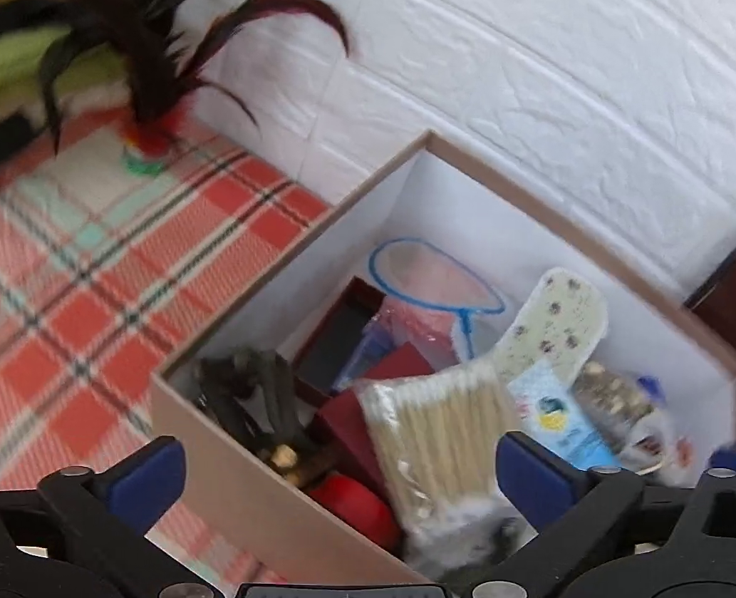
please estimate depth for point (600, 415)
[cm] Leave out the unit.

29.3

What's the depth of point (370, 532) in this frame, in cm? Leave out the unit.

22.6

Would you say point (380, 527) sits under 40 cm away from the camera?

yes

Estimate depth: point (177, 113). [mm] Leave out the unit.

363

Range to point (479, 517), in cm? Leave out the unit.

21.9

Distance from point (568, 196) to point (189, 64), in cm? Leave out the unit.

28.8

